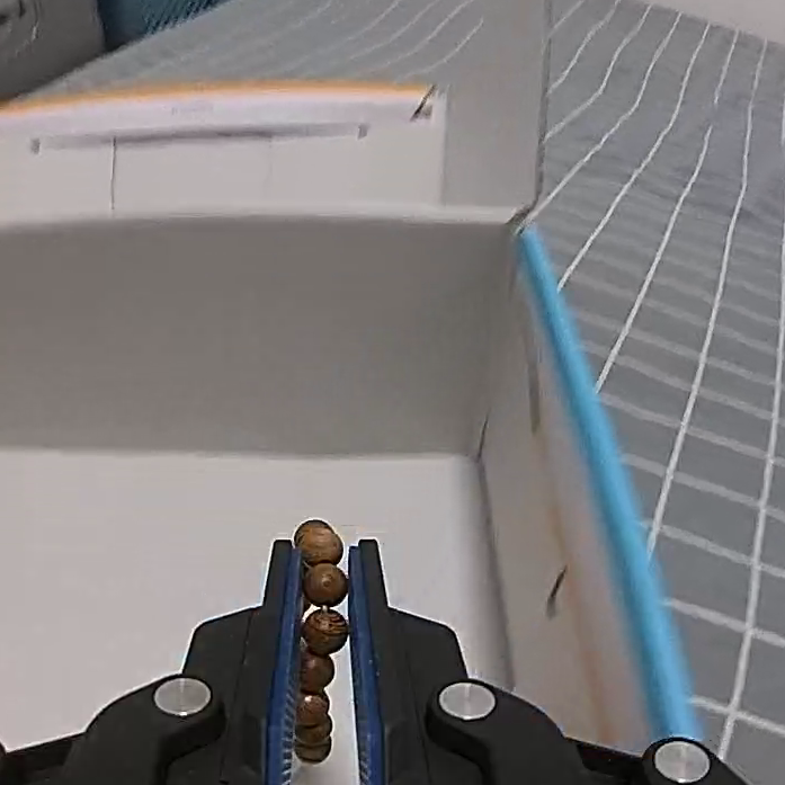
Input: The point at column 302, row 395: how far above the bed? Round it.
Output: 4 cm
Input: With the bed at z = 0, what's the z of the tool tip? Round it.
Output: 11 cm
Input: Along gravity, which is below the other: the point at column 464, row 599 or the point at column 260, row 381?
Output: The point at column 464, row 599
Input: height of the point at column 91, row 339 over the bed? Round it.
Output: 6 cm
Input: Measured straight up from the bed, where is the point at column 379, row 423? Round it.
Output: 2 cm
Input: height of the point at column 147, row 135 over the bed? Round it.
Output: 6 cm
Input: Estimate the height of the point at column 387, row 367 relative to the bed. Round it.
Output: 5 cm
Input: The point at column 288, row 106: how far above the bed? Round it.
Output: 8 cm
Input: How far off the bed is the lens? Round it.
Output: 22 cm
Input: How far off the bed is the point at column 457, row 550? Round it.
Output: 0 cm
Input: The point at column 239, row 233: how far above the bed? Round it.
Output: 11 cm
